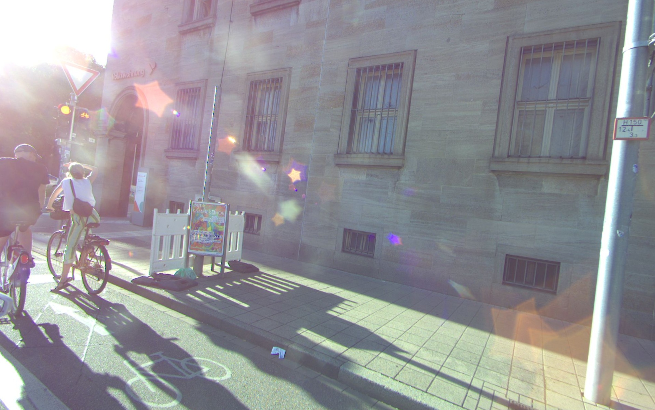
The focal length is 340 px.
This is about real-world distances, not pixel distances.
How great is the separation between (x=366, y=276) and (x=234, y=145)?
212 inches

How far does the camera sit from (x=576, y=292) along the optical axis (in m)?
5.51

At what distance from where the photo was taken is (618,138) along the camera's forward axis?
10.2 feet

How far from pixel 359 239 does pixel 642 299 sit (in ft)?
16.1

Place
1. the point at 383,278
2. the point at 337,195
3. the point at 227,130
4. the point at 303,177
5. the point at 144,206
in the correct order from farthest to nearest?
the point at 144,206, the point at 227,130, the point at 303,177, the point at 337,195, the point at 383,278

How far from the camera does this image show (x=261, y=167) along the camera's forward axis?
9.20 meters

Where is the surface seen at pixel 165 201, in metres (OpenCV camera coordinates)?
(-5.51, -0.40, 11.37)

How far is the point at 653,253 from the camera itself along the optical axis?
16.6ft

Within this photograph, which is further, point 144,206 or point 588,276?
point 144,206

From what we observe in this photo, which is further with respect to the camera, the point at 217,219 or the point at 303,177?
the point at 303,177

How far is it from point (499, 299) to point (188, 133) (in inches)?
406

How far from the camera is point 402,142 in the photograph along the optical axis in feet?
23.4

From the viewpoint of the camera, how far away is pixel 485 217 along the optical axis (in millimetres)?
6243

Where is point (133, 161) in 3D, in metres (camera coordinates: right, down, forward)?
(-8.52, -2.21, 14.70)

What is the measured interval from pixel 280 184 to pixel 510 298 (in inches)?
227

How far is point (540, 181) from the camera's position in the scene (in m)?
5.83

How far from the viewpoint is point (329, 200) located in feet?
26.4

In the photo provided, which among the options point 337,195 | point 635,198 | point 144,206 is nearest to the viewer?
point 635,198

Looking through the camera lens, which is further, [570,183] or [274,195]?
[274,195]

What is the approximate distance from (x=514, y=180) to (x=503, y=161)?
39cm

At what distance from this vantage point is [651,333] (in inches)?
196

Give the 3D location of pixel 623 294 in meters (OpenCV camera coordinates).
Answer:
(2.70, 0.71, 3.09)

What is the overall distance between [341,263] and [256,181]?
340 centimetres
